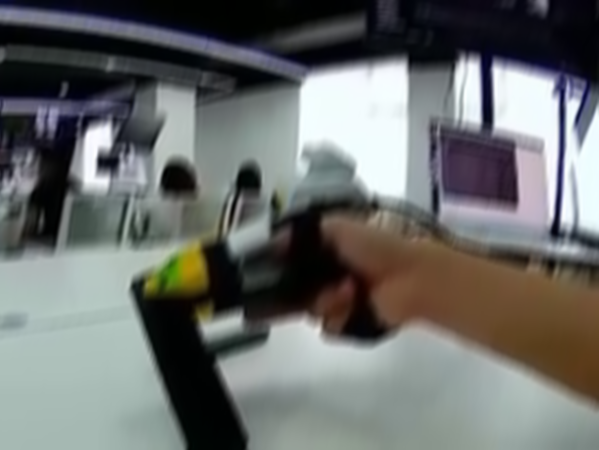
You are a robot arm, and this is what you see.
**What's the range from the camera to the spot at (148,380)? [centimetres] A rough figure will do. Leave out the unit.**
37

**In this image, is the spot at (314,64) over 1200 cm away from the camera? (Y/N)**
N

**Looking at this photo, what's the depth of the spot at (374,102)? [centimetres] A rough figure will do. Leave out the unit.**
522

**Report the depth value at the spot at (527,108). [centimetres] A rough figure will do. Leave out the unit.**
380

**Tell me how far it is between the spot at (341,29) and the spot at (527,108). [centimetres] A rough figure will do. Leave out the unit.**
199

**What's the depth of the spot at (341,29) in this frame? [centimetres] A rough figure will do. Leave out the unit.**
450

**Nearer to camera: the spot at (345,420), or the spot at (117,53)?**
spot at (345,420)

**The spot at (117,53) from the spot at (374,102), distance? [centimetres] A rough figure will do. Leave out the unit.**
309

